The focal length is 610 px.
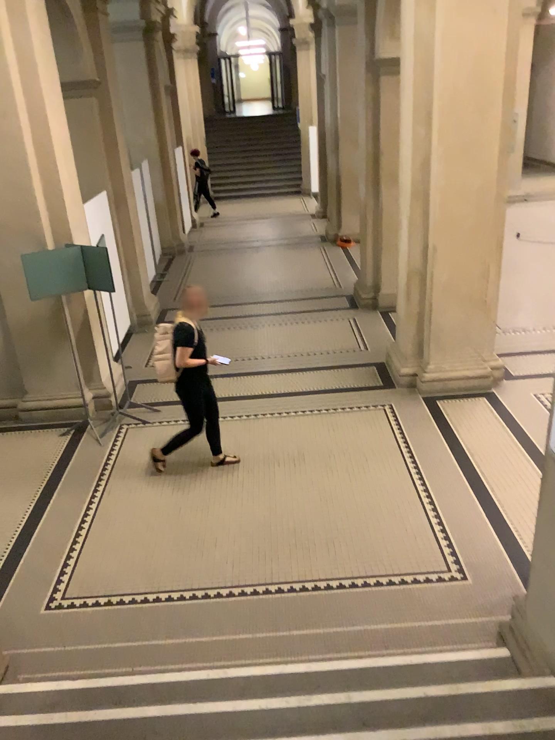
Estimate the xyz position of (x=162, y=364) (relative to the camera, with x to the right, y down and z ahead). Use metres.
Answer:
(-0.89, 0.02, 4.80)

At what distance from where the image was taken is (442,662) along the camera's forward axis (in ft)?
10.6

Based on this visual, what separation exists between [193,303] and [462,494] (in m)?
2.56

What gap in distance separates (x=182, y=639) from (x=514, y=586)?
2079mm

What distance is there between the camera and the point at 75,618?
3846 mm

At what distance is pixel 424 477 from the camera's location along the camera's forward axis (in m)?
4.98

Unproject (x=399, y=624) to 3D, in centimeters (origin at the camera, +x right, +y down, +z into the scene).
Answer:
(73, 156, 365)

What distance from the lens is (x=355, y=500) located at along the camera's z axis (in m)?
4.78

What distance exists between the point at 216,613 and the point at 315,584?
66 centimetres

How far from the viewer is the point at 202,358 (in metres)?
4.82

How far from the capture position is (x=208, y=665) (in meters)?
3.35

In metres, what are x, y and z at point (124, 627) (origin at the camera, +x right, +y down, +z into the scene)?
(-0.93, 1.63, 3.77)

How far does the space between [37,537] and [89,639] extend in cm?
115

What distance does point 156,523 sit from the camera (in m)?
4.66

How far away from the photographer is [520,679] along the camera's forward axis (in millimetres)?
2975

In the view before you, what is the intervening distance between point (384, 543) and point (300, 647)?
3.57 feet

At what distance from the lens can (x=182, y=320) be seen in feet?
15.7
